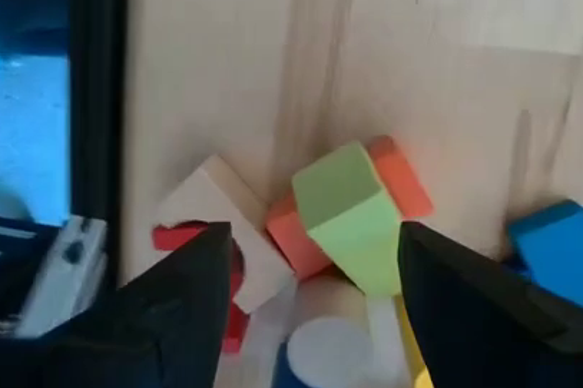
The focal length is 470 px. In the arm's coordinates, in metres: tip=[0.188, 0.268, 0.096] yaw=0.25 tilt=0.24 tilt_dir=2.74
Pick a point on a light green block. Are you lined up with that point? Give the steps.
Light green block: pixel (341, 214)
Spot straight below the gripper: (340, 172)
Error right in the picture: about 0.002 m
Error up in the picture: about -0.012 m
Picture right, in the arm's axes = (cos(yaw), sin(yaw)) = (cos(0.25), sin(0.25)) = (0.969, 0.247)
Picture up, in the arm's axes = (-sin(yaw), cos(yaw)) = (-0.247, 0.969)
Move = error right * picture right + error up * picture up = 0.002 * (0.969, 0.247) + (-0.012) * (-0.247, 0.969) = (0.005, -0.011) m
Goal = tip + move = (0.188, 0.268) + (0.005, -0.011) = (0.193, 0.257) m
Distance to move = sqrt(0.005^2 + (-0.011)^2) = 0.012 m
Lined up (within 0.02 m)? 0.012 < 0.02, so yes
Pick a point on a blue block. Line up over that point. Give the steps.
Blue block: pixel (570, 258)
Spot straight below the gripper: (340, 172)
Error right in the picture: about 0.096 m
Error up in the picture: about -0.039 m
Picture right, in the arm's axes = (cos(yaw), sin(yaw)) = (cos(0.25), sin(0.25)) = (0.969, 0.247)
Picture up, in the arm's axes = (-sin(yaw), cos(yaw)) = (-0.247, 0.969)
Move = error right * picture right + error up * picture up = 0.096 * (0.969, 0.247) + (-0.039) * (-0.247, 0.969) = (0.103, -0.014) m
Goal = tip + move = (0.188, 0.268) + (0.103, -0.014) = (0.291, 0.254) m
Distance to move = sqrt(0.103^2 + (-0.014)^2) = 0.104 m
Lined up before moving (within 0.02 m)? 0.104 >= 0.02, so no
